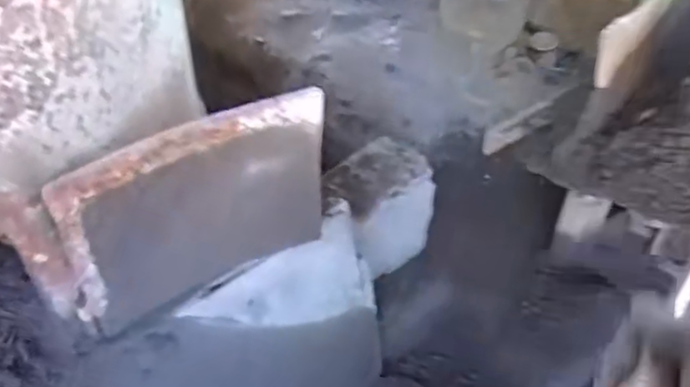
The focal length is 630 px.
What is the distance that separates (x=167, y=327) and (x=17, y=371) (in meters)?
0.24

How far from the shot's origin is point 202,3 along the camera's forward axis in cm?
234.2

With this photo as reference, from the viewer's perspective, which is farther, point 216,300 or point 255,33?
point 255,33

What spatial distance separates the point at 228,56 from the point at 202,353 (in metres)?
1.39

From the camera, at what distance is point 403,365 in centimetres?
148.7

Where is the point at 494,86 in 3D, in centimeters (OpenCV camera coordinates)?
(50.0, -35.8, 211.6)

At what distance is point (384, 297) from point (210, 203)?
64.4 cm

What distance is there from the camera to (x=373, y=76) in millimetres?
2109

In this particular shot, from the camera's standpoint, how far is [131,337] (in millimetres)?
1000

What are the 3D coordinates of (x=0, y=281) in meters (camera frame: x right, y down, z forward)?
(-0.483, 0.123, 0.889)

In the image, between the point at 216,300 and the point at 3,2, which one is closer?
the point at 3,2

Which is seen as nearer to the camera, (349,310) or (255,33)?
(349,310)

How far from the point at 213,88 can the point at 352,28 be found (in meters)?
0.53

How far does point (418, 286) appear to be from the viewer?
1543 mm

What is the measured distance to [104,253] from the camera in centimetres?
89.6

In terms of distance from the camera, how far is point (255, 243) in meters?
1.07

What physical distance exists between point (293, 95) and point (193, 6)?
1579mm

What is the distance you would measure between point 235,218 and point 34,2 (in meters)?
0.44

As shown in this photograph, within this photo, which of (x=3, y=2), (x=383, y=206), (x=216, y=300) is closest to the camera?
(x=3, y=2)

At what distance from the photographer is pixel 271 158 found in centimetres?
96.0

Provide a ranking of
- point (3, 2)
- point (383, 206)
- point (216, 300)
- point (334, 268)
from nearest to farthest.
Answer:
1. point (3, 2)
2. point (216, 300)
3. point (334, 268)
4. point (383, 206)

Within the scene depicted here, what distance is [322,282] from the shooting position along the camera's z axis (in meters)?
1.24

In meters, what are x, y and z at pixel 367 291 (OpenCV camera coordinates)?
(0.046, 0.204, 1.321)
